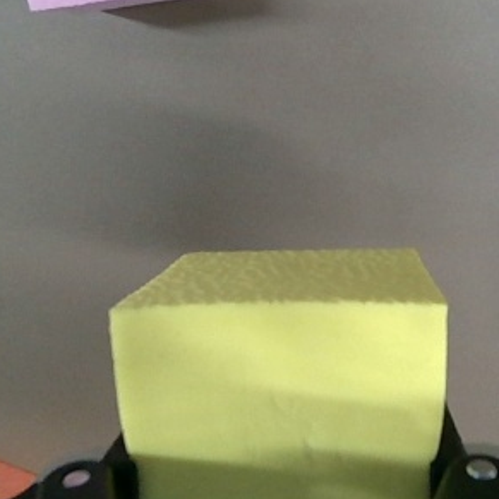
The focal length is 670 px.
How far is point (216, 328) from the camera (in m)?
0.111
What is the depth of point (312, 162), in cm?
33.5
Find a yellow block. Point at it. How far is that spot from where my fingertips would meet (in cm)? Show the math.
Where the fingertips would meet: pixel (298, 403), depth ≈ 16.4 cm
Yellow block: pixel (282, 372), depth ≈ 11.2 cm
Ahead = object depth - fingertip depth = 11.2 - 16.4 = -5.2 cm
Right of the fingertips ≈ 0.1 cm
Down from the fingertips ≈ -2.4 cm
Distance = √(ahead² + right² + down²) = √((-5.2)² + 0.1² + (-2.4)²) = 5.7 cm
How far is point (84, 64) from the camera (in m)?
0.342
